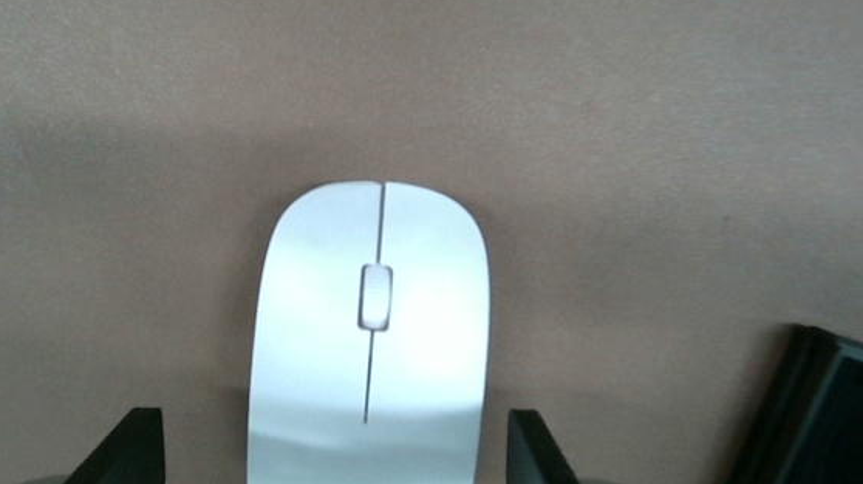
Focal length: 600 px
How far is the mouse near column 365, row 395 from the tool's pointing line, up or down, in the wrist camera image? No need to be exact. up 25 mm
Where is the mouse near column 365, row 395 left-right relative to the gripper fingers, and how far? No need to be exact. right 9 mm
